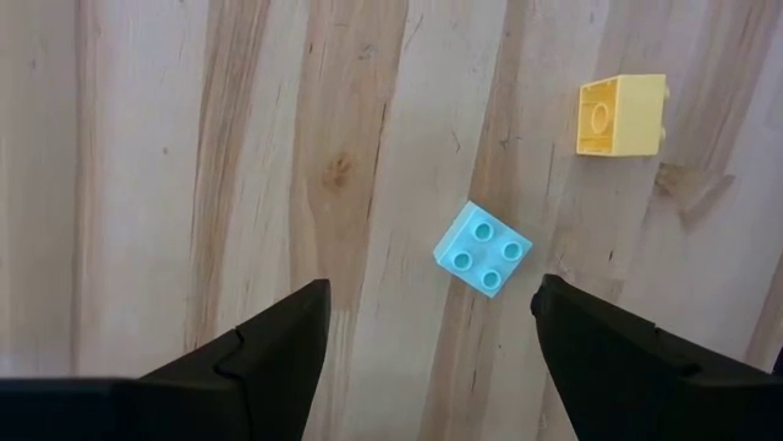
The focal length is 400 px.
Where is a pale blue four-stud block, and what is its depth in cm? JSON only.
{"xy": [483, 249], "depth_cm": 17.9}
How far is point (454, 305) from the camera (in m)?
0.207
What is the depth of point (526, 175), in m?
0.194
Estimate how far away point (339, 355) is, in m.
0.211
